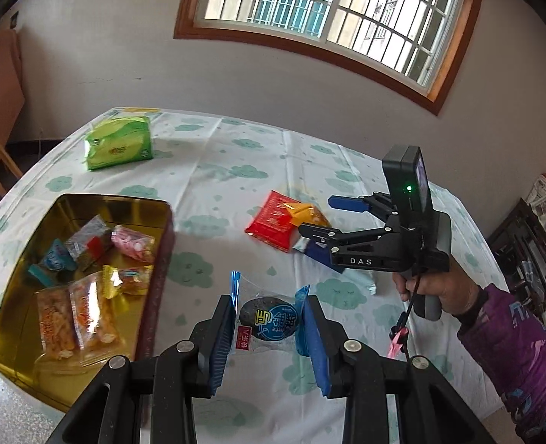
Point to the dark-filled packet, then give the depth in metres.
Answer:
[269,318], 0.110 metres

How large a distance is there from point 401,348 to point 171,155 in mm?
489

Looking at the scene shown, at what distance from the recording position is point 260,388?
0.581ft

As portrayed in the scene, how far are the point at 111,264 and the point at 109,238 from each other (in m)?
0.031

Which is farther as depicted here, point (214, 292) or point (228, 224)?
point (228, 224)

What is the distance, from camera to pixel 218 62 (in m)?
0.995

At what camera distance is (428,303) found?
0.229m

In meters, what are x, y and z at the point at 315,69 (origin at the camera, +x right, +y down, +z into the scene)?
(0.217, -0.792, 1.007)

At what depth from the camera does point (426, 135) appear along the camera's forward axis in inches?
45.70

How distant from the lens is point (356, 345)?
75 mm

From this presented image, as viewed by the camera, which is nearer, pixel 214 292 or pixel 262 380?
pixel 262 380

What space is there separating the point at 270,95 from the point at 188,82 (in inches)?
17.98

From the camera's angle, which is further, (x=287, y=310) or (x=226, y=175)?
(x=226, y=175)

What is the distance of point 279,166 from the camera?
0.462 m

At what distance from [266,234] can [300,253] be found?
53mm

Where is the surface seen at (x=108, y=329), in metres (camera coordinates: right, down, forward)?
(-0.152, 0.095, 0.158)

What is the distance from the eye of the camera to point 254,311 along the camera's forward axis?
0.113 m

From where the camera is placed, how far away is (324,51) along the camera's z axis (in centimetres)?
93.4
